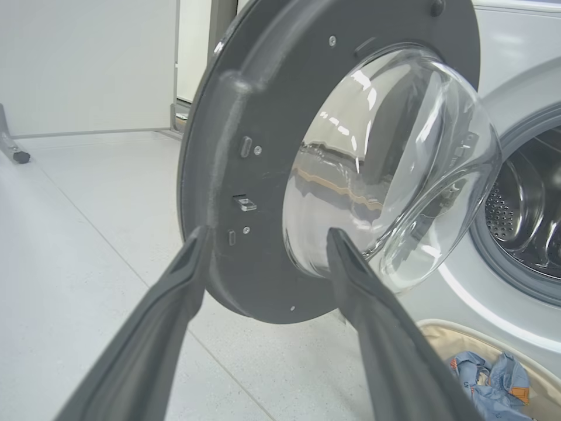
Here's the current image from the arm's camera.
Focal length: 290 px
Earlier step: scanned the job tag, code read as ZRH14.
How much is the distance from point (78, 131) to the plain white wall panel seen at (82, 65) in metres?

0.38 meters

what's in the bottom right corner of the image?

It's a light-coloured basket with blue cloth in it.

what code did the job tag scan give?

ZRH14

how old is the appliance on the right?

can't tell from the photo

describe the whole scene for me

A front-loading washing machine stands on the right with its round glass door swung open towards the camera. Two dark gripper fingers reach in from the bottom, and a basket with blue cloth sits on the pale floor below the machine. The background on the left is a plain white surface.

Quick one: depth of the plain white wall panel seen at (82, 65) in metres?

1.53 meters

